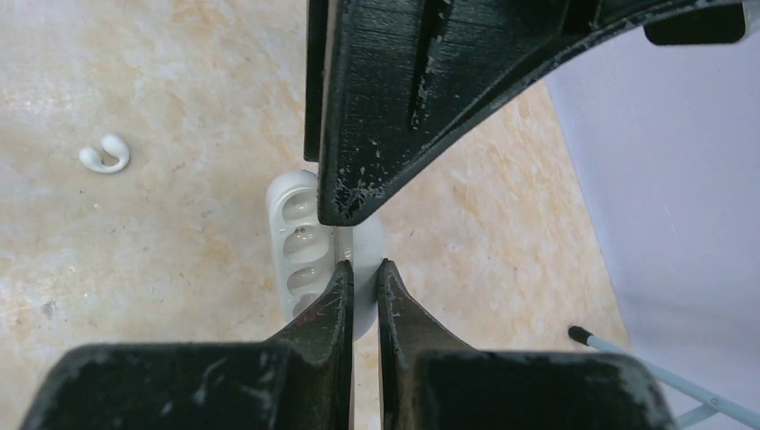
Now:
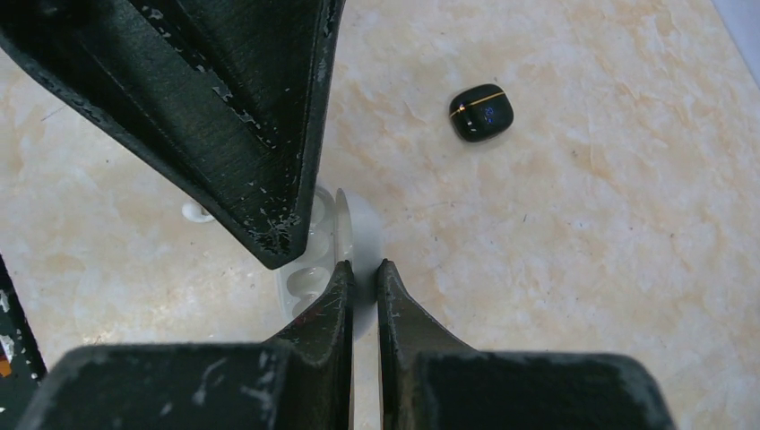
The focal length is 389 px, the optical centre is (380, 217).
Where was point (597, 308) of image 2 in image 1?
[458, 319]
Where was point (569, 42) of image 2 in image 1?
hidden
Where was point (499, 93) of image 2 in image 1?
hidden
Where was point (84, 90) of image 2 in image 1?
moved
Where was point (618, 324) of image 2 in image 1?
[472, 334]
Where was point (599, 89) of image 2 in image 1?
[477, 143]
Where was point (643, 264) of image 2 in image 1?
[494, 288]
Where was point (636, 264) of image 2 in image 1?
[489, 287]
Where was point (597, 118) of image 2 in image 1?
[473, 166]
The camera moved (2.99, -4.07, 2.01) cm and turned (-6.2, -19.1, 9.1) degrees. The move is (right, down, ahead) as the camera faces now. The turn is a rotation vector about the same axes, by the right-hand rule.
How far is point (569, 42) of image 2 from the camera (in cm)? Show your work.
In image 1: hidden, so can't triangulate
Estimated depth ≈ 37.9 cm
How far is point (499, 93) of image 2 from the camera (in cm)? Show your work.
In image 1: hidden, so can't triangulate
Estimated depth ≈ 32.5 cm
